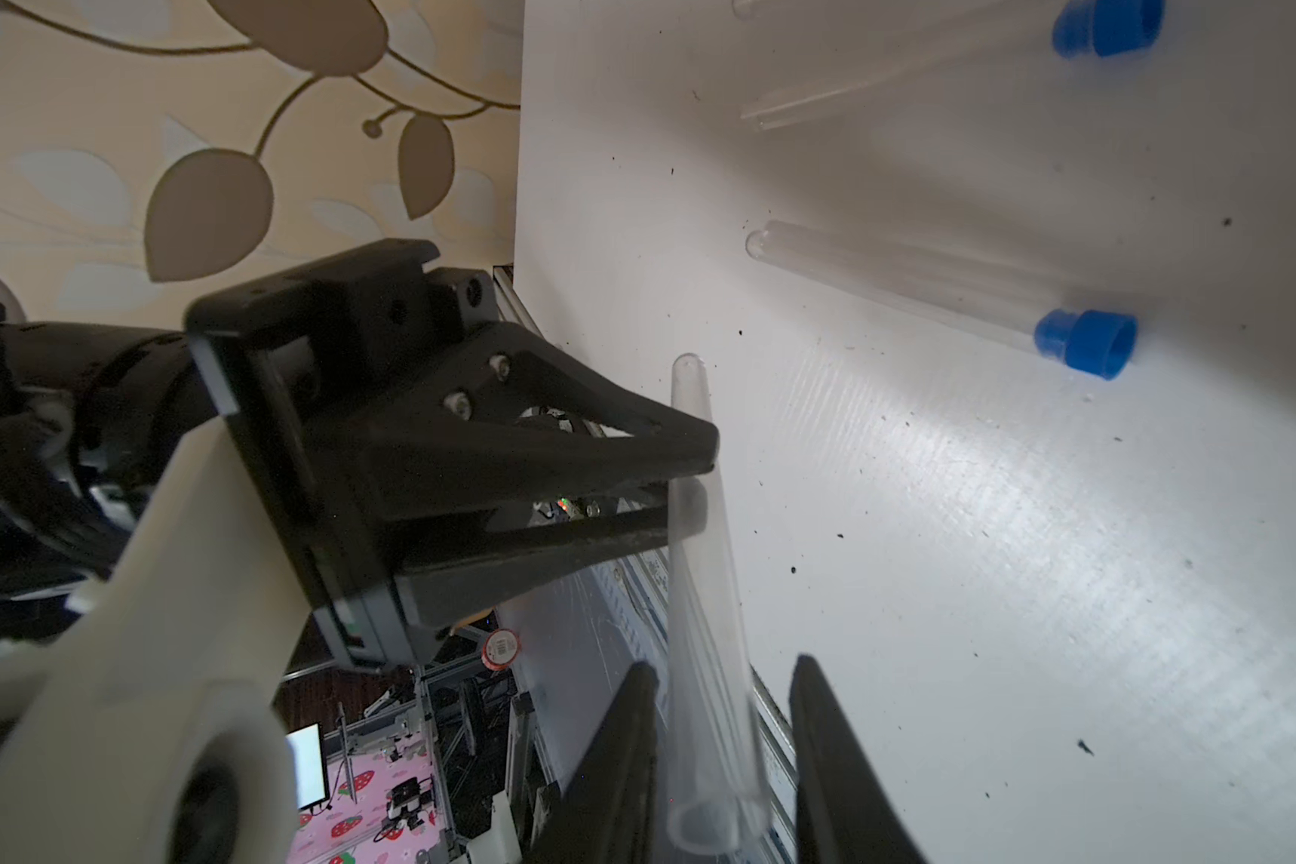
Input: Which side, right or left, should the arm veer to avoid clipping the blue stopper at x=1088, y=340?
Output: left
Input: To spot the blue stopper at x=1088, y=340 near the beginning of an edge-to-edge sweep of the photo, should the sweep begin at the left or right edge?
Output: right
